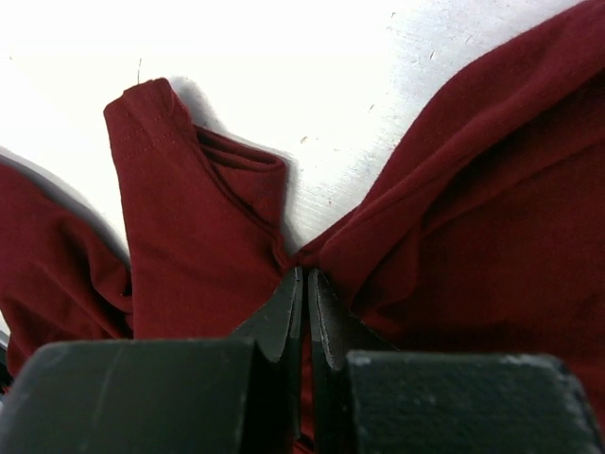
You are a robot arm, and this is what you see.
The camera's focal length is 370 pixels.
Question: Find the distance between the point at (497, 156) and the camera. (Unit: millimeters)
Answer: 101 millimetres.

Question: Find the distance between the point at (391, 118) and the camera. (Unit: millimeters)
Answer: 112 millimetres.

Question: Find the distance between the point at (48, 210) and the camera. (Unit: millimeters)
Answer: 196 millimetres.

